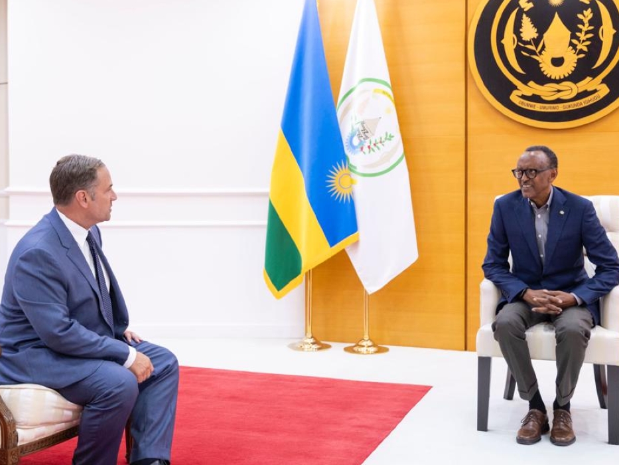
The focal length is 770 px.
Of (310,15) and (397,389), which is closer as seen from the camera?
(397,389)

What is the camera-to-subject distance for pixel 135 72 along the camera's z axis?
605 cm

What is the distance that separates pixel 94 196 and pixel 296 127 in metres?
2.84

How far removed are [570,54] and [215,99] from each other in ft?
8.49

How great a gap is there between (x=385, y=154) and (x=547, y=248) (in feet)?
6.02

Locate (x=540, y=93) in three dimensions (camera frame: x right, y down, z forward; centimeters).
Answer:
(150, -91, 505)

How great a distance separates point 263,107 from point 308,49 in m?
0.68

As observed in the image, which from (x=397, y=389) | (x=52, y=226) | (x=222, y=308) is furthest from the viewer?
(x=222, y=308)

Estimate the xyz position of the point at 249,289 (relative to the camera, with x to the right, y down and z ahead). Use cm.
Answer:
(-46, 44, 594)

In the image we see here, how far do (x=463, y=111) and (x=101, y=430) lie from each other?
356cm

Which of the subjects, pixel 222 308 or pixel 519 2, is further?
pixel 222 308

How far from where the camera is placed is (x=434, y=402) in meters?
3.95

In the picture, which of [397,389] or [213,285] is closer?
[397,389]

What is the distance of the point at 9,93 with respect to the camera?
20.1 feet

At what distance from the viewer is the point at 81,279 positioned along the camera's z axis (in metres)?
2.63

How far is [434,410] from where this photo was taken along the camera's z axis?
12.5 ft

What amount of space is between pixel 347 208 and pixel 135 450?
285 cm

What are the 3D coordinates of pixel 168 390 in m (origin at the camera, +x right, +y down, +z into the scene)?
(-0.51, 0.58, 2.81)

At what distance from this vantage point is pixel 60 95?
611cm

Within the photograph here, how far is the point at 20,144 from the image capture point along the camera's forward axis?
6147 millimetres

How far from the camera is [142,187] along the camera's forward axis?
6044mm

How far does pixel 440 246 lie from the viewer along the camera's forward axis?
17.5 ft

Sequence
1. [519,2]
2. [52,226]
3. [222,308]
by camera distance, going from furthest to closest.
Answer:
1. [222,308]
2. [519,2]
3. [52,226]
